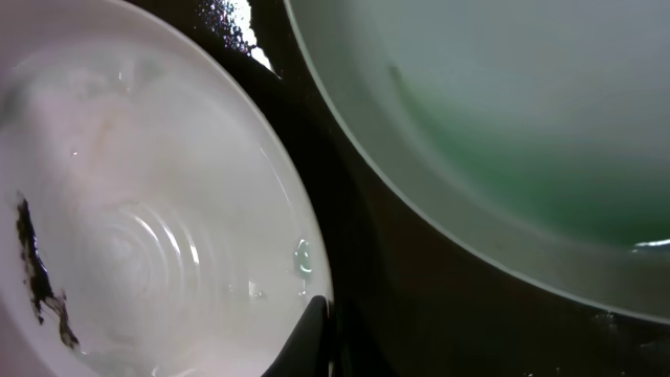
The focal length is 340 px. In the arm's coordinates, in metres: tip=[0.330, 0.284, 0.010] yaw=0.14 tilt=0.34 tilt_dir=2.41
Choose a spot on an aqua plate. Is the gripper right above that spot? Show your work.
Aqua plate: at (523, 115)
Where the gripper would land: (341, 289)
Error right in the image: about 0.049 m
Error up in the image: about 0.054 m
Image right, in the arm's axes = (cos(yaw), sin(yaw)) = (cos(0.14), sin(0.14)) = (0.990, 0.140)
Image up, in the arm's axes = (-sin(yaw), cos(yaw)) = (-0.140, 0.990)
Move = error right * image right + error up * image up = 0.049 * (0.990, 0.140) + 0.054 * (-0.140, 0.990) = (0.041, 0.060) m
Goal = tip + move = (0.330, 0.284) + (0.041, 0.060) = (0.371, 0.344) m
Distance to move = sqrt(0.041^2 + 0.060^2) = 0.073 m
Lined up (within 0.02 m)? 0.073 >= 0.02, so no
